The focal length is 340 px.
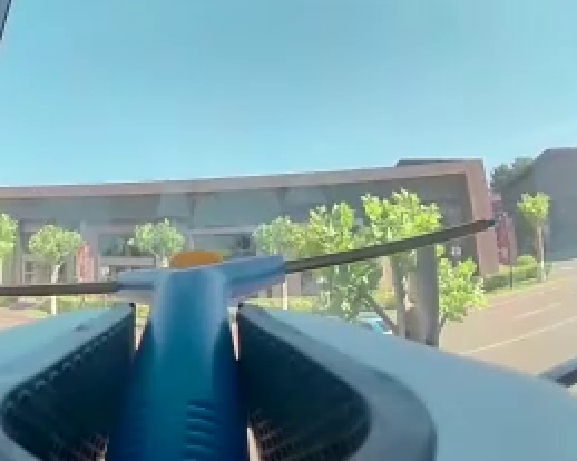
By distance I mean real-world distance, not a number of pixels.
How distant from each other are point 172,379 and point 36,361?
0.036m

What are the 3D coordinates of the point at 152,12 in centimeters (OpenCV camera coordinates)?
(-16.7, -28.4, 35.3)

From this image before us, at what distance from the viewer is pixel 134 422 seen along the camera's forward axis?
0.248ft

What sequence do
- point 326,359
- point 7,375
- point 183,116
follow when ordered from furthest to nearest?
point 183,116 > point 326,359 > point 7,375

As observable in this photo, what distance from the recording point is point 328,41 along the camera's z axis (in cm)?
40.6

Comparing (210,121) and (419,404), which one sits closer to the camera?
(419,404)

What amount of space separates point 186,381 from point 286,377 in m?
0.025

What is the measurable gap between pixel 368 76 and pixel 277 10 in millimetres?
150

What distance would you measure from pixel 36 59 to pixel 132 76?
0.145 metres

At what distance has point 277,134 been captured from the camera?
0.405 metres

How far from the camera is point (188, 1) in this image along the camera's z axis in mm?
362

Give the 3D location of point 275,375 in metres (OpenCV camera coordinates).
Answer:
(-0.002, 0.037, 0.089)

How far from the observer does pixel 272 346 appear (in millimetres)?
89

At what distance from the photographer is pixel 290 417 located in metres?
0.086

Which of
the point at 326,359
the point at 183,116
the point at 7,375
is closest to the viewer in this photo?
the point at 7,375

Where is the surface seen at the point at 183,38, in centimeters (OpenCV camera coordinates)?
(-12.6, -24.5, 37.0)

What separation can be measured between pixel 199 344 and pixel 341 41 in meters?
0.429

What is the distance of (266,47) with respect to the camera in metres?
0.394

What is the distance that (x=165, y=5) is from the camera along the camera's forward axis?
0.356m

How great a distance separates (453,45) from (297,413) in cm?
50.5

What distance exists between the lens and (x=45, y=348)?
0.061m

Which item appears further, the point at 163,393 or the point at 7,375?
the point at 163,393

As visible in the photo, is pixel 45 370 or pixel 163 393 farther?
pixel 163 393
